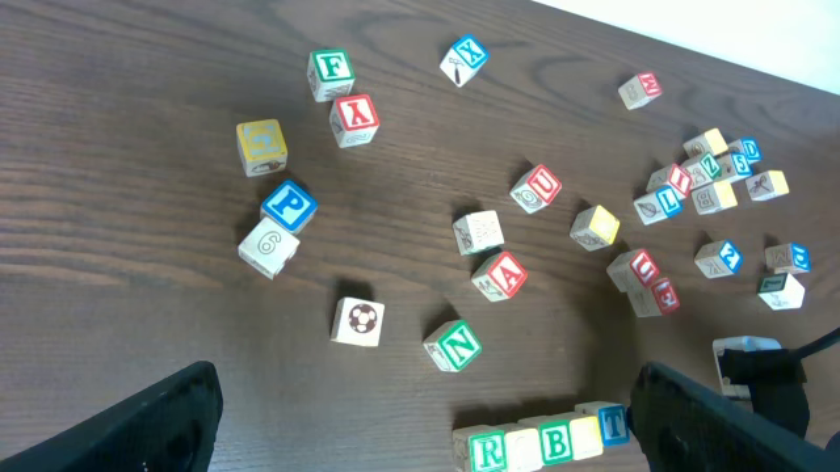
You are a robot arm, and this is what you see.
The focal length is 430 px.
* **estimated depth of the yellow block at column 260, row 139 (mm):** 311
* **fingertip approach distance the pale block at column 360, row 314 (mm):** 178
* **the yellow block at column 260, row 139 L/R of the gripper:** left
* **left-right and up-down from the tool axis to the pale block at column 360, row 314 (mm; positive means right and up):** [-45, -112]
